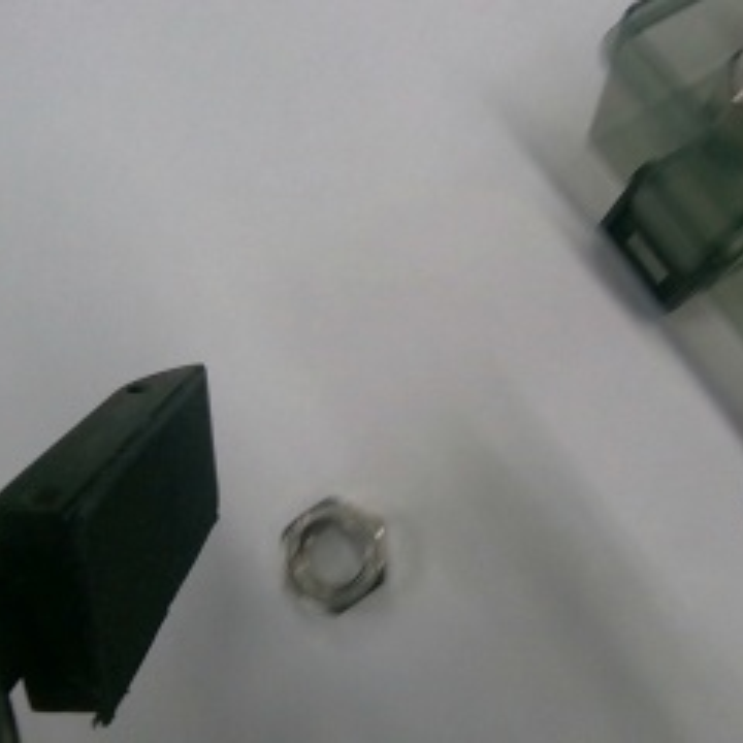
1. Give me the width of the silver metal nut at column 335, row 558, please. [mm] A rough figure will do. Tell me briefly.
That'd be about 20 millimeters.
